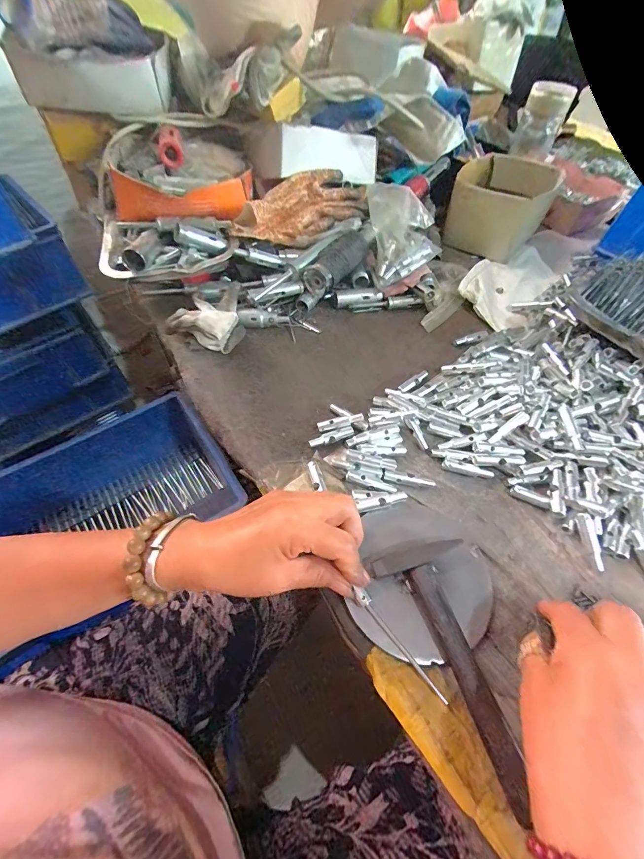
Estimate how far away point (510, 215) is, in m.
0.570
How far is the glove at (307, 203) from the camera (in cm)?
51.2
